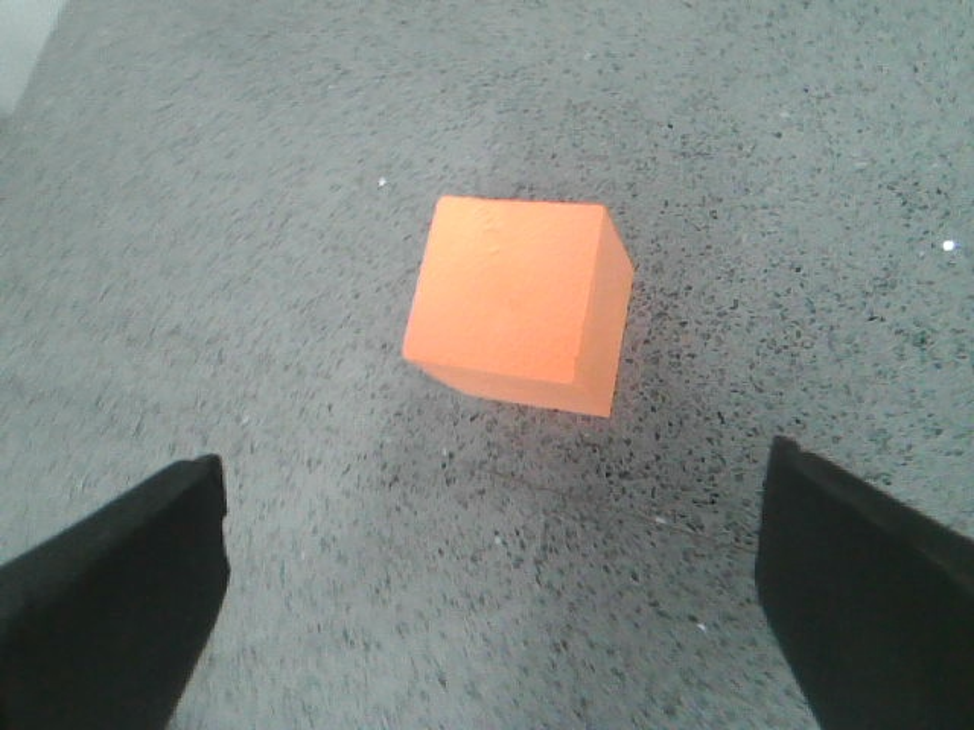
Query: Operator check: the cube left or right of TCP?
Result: Right
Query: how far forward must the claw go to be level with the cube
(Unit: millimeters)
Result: Approx. 127 millimeters
